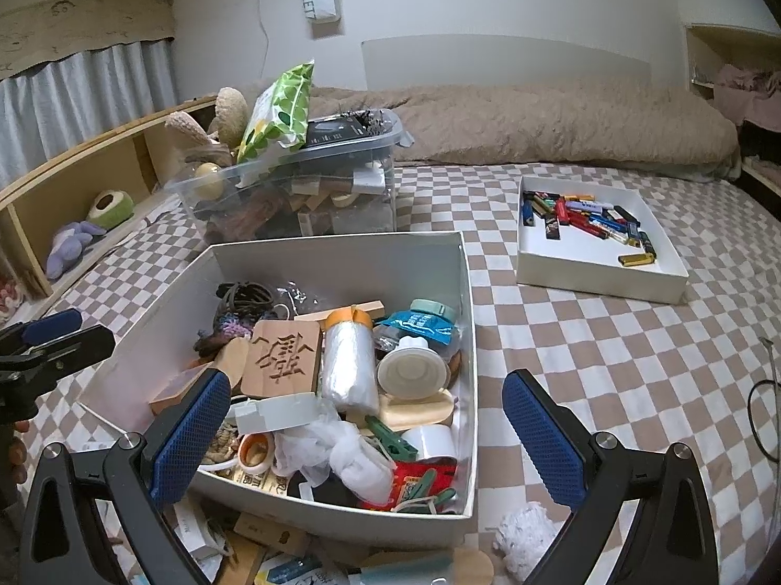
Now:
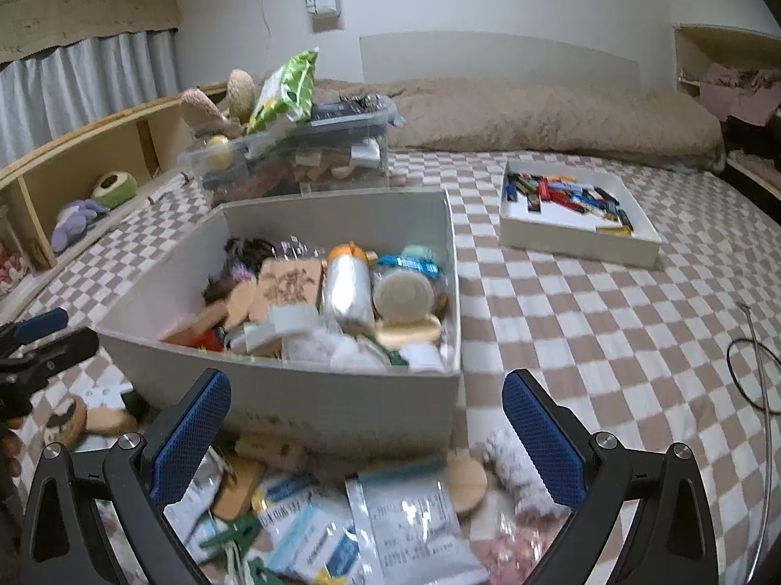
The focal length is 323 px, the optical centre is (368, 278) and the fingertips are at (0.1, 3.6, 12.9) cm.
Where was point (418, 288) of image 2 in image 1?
[428, 365]
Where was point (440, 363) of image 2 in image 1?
[452, 445]
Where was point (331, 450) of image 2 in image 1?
[333, 539]
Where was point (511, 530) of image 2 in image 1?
out of view
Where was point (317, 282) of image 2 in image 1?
[315, 350]
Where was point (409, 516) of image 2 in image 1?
out of view
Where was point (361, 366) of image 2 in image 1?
[362, 472]
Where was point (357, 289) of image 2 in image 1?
[358, 367]
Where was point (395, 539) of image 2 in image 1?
out of view
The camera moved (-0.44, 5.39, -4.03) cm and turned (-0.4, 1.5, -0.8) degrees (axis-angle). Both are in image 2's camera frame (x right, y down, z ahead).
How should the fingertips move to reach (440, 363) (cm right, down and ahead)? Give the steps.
In image 1: (452, 445)
Lens distortion: too large to triangulate
Depth by eye ≈ 24.5 cm
Right of the camera ≈ 5.7 cm
Down from the camera ≈ 6.7 cm
Offset = (right, down, depth) − fingertips = (5.7, 6.7, 24.5) − (0.1, 3.6, 12.9) = (5.6, 3.1, 11.6) cm
Would closing now pinch that exact spot? no
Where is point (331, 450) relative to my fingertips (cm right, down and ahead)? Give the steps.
In image 1: (333, 539)
Lens distortion: too large to triangulate
Depth by eye ≈ 21.0 cm
Right of the camera ≈ -2.6 cm
Down from the camera ≈ 12.5 cm
Offset = (right, down, depth) − fingertips = (-2.6, 12.5, 21.0) − (0.1, 3.6, 12.9) = (-2.7, 8.9, 8.1) cm
Would closing now pinch that exact spot? no
